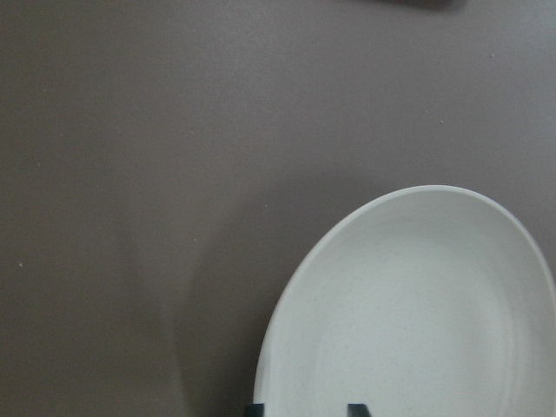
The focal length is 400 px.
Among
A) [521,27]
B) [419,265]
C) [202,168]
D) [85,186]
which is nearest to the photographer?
[85,186]

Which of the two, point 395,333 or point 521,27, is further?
point 521,27

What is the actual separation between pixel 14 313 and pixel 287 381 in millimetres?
129

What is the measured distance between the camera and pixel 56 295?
0.183 meters

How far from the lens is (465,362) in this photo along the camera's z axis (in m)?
0.243

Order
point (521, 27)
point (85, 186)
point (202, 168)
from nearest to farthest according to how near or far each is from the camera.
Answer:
1. point (85, 186)
2. point (202, 168)
3. point (521, 27)

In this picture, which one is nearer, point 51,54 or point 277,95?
point 51,54

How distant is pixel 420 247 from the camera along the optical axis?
241 mm

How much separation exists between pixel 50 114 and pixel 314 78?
152mm

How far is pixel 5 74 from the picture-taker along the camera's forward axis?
0.640ft

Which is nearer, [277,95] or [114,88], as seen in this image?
[114,88]

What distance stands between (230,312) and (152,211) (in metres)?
0.065

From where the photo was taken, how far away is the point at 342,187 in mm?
248

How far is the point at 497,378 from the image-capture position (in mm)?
247

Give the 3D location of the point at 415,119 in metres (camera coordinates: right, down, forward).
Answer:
(0.095, -0.063, 0.281)

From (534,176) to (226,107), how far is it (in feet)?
0.798

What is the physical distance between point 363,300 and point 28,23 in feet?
0.748

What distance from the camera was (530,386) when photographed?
245 millimetres

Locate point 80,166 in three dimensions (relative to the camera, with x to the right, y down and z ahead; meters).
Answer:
(-0.097, -0.022, 0.198)

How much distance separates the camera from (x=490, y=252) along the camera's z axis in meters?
0.249

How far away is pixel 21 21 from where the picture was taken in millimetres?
203

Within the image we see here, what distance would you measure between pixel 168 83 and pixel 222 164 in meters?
0.053

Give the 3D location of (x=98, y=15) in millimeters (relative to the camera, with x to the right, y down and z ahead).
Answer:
(-97, -106, 217)
